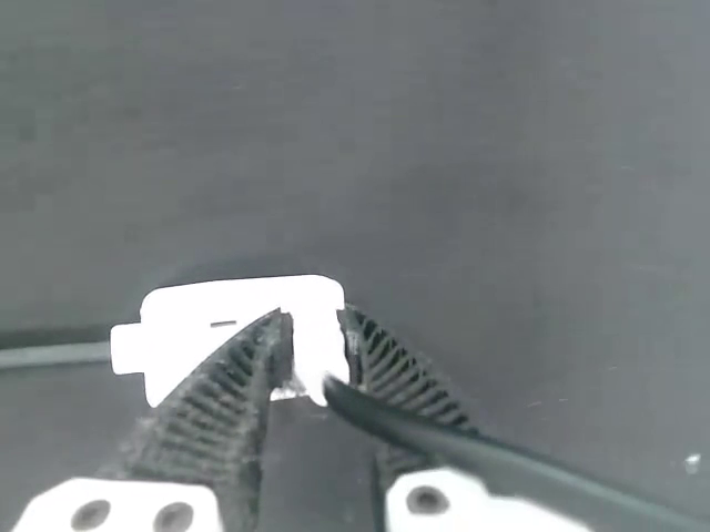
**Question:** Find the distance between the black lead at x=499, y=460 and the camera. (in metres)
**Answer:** 0.084 m

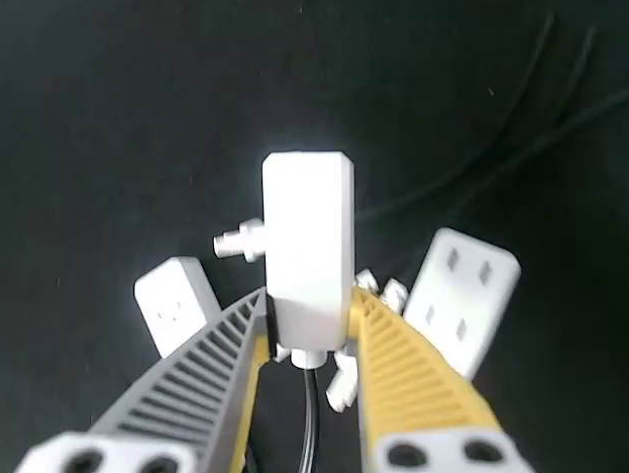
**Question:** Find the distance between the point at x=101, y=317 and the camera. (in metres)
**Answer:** 0.268 m

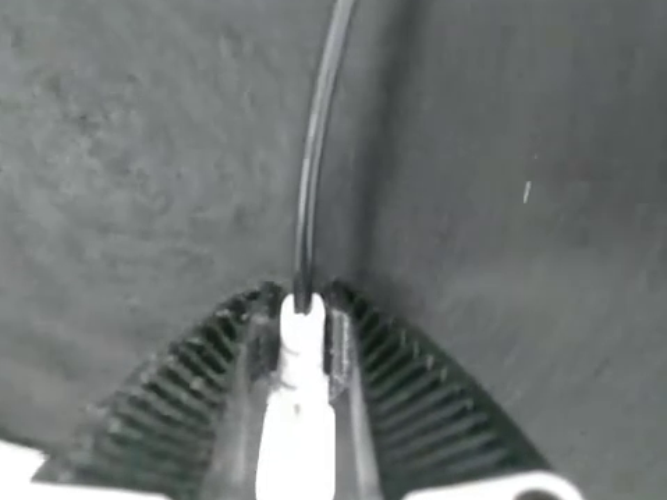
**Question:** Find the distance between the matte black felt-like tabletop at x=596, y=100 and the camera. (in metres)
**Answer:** 0.108 m

